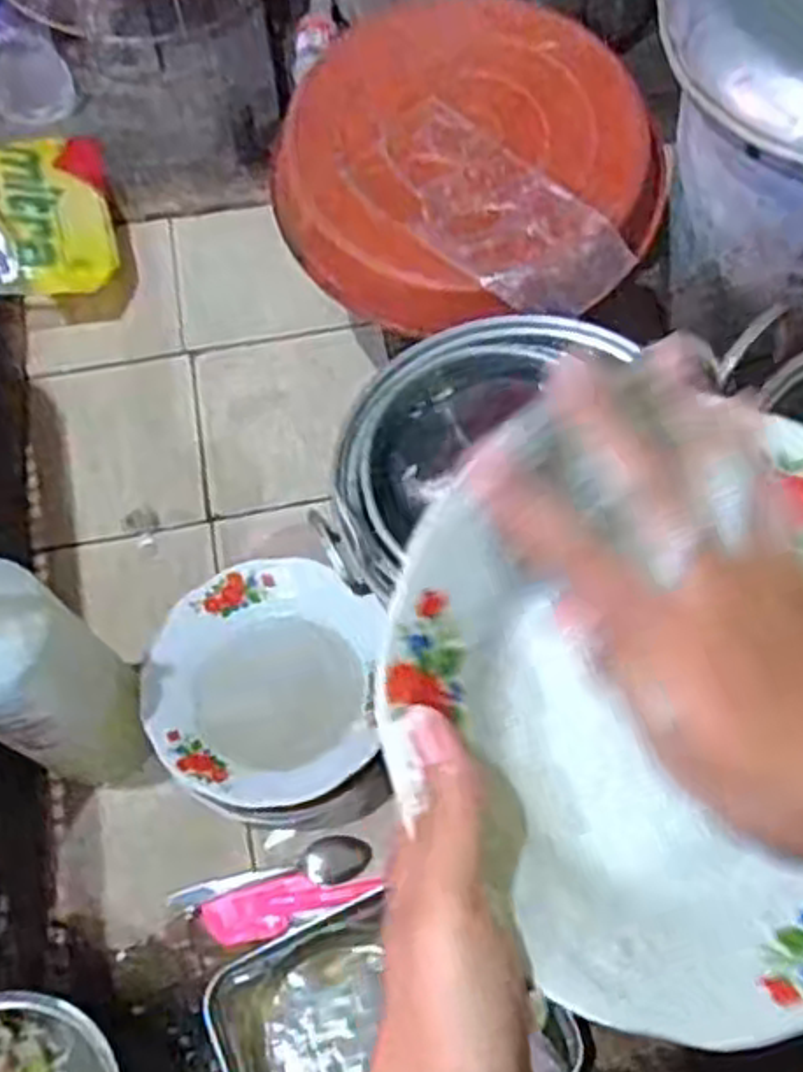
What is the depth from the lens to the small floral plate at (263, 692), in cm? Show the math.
Edge pixels: (268, 558), (269, 826)
Physical size across the line of sight ≈ 22.4 cm
Apparent size = √((269 - 268)² + (826 - 558)²) = 268 px
Focal length ≈ 1020 px
Depth = focal length · physical size / apparent size = 1020 · 22.4 / 268 = 85.3 cm
